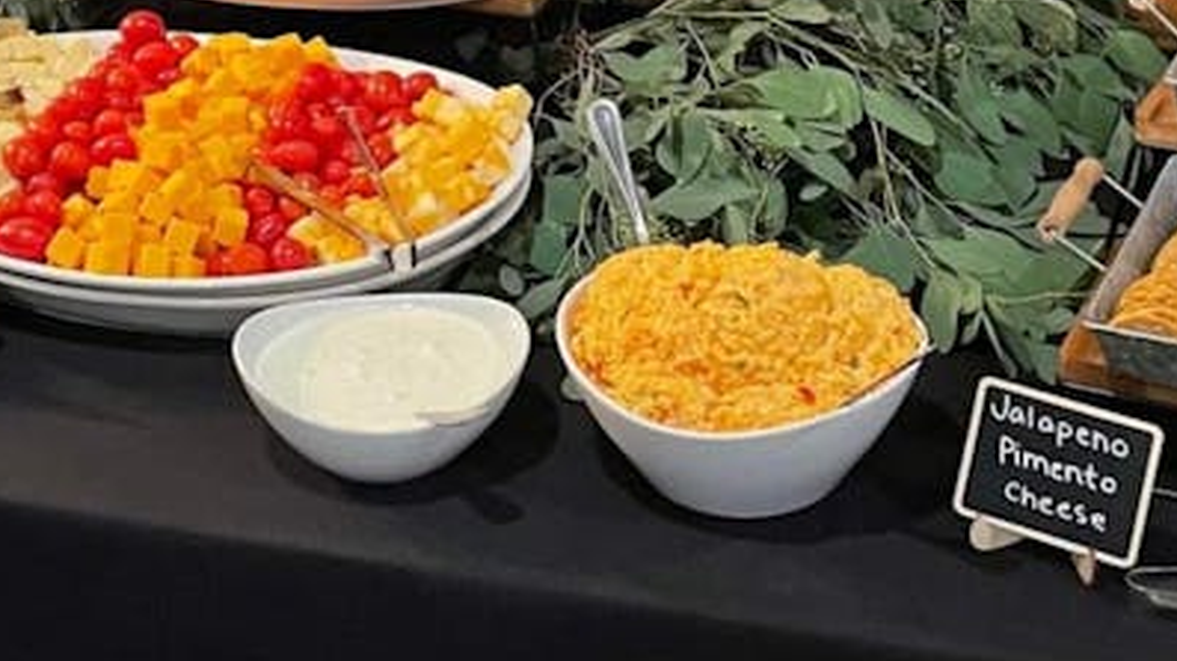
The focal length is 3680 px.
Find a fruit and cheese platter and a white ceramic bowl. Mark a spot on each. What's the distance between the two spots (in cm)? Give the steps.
Fruit and cheese platter: pixel (188, 170), depth: about 237.4 cm
White ceramic bowl: pixel (742, 454), depth: about 217.3 cm
Gap across the image: about 39.4 cm
Depth gap = 237.4 - 217.3 = 20.1 cm
Total distance = sqrt(gap across the image^2 + depth gap^2) = sqrt(39.4^2 + 20.1^2) = 44.2 cm
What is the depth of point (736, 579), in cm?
219.9
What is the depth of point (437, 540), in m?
2.23
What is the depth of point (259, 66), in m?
2.45
